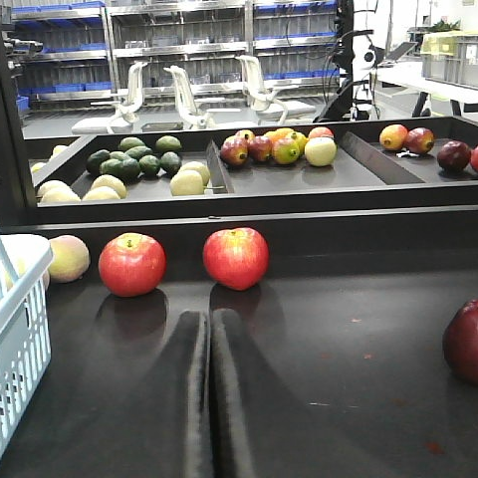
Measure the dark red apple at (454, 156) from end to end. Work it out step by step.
Actual size ≈ 7.0 cm
Edge pixels: (443, 145), (464, 167)
Apparent size = √((464 − 443)² + (167 − 145)²) = 30 px
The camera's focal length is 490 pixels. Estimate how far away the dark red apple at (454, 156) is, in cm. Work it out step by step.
Depth = focal length × actual size ÷ apparent size = 490 × 7.0 ÷ 30 = 114.3 cm
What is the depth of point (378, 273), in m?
0.760
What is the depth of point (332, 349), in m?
0.587
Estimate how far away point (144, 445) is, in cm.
6.5
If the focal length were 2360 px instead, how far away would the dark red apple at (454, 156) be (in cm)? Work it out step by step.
Depth = focal length × actual size ÷ apparent size = 2360 × 7.0 ÷ 30 = 550.7 cm
